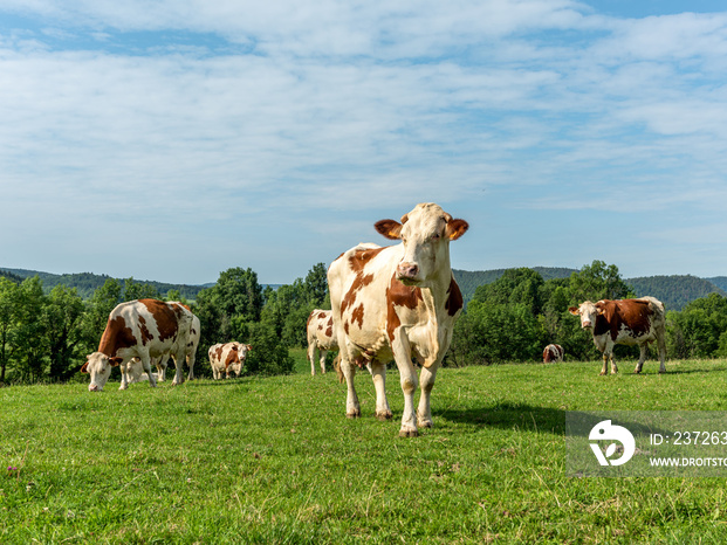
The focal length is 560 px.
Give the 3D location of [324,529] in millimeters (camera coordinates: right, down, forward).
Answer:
(-290, 1945, 4272)

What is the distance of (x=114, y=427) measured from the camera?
30.7 feet

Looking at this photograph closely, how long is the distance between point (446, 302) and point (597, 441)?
2811 millimetres

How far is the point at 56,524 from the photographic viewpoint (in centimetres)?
464

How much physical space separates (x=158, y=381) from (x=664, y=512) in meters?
22.0

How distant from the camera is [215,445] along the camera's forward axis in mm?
7763

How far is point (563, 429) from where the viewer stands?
8.38 m

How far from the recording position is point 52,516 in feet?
15.7

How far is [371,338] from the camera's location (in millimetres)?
9515

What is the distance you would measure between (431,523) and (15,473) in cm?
442

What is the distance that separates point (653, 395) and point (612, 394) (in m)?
0.87

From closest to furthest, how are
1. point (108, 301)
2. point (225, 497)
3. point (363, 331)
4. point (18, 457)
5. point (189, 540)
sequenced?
point (189, 540), point (225, 497), point (18, 457), point (363, 331), point (108, 301)

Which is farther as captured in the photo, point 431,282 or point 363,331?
point 363,331

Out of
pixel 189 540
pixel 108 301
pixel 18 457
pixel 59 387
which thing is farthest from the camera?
pixel 108 301

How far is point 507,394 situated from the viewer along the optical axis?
13.1 meters

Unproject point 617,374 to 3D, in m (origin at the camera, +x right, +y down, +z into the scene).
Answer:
(8.51, 3.43, 18.61)

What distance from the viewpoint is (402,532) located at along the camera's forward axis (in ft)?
14.1

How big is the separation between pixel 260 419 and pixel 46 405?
569cm

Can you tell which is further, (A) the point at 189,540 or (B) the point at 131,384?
(B) the point at 131,384

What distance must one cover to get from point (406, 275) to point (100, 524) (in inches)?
172

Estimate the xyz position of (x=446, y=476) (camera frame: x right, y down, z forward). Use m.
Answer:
(0.86, 2.11, 5.80)

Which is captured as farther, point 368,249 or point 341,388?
point 341,388

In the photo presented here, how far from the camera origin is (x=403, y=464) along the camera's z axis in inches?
251
